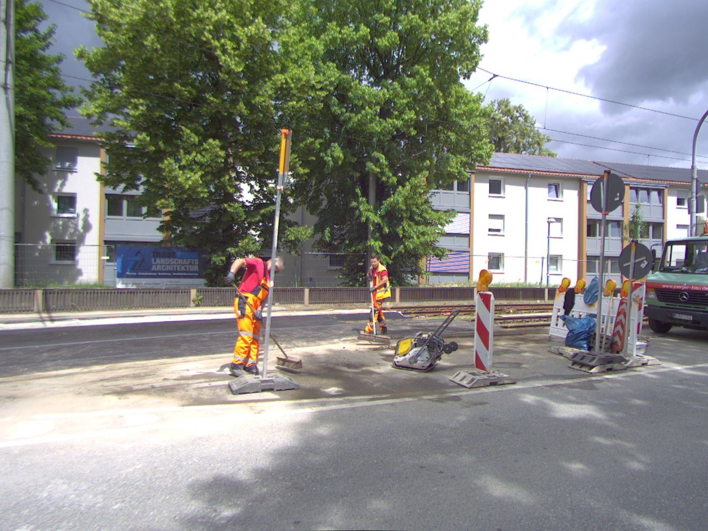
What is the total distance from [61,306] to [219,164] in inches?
286

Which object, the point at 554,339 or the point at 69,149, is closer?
the point at 554,339

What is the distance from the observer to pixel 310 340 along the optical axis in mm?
8234

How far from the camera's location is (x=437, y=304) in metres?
17.3

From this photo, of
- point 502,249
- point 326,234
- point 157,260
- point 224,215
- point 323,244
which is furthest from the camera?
point 502,249

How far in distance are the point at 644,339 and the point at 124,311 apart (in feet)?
41.6

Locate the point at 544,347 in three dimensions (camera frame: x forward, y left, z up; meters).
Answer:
(8.07, -3.55, -1.47)

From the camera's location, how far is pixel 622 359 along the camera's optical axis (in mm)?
7011

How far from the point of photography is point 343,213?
71.9 ft

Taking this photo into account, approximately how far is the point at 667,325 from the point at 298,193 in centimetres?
1648

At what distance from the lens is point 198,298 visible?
14119 mm

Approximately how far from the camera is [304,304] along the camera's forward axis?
15.9m

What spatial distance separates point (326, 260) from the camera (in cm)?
2854

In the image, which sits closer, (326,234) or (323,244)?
(326,234)

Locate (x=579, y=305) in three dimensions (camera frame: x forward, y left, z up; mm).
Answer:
(8554, -4470, -751)

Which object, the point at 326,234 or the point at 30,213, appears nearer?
the point at 326,234

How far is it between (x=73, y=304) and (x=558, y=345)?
1224 cm

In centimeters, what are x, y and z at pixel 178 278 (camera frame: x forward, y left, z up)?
(1801, 718, -50)

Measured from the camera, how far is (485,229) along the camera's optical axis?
30.6 meters

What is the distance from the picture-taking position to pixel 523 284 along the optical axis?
2044 cm

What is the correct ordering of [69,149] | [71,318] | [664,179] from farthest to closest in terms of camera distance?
[664,179] → [69,149] → [71,318]

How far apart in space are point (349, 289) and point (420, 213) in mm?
6101

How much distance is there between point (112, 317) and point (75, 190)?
18.5m
